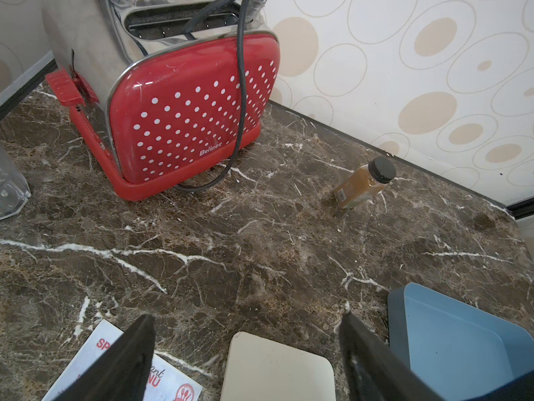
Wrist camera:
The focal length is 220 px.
I'm curious, is the bottle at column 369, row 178 wider than 0.12 m?
A) Yes
B) No
=> B
Would carrying the white menu to the bottle move it farther from the camera or closer to the camera?
A) farther
B) closer
=> A
With respect to the white menu, is the bottle on the right or the left as seen in the photo?
A) right
B) left
=> A
When the white menu is moved to the blue-grey tray at column 467, row 351, does it go right or left in the photo?
A) right
B) left
=> A
Seen from the camera, does the white menu have to move closer or farther to get over to the blue-grey tray at column 467, row 351?
A) closer
B) farther
=> B
Toward the bottle, does the white menu need to move up or down in the image?
A) down
B) up
=> B
is the bottle down or up from the blue-grey tray at column 467, row 351 in the photo? choose one
A) up
B) down
=> A
